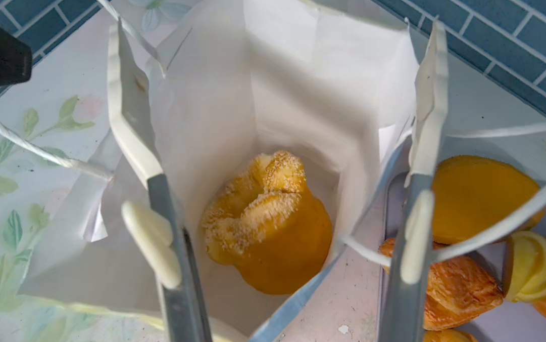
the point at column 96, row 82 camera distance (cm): 54.7
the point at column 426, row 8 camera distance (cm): 53.5
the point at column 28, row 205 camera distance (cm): 47.2
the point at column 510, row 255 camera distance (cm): 34.3
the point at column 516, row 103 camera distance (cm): 48.1
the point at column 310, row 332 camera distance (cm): 38.6
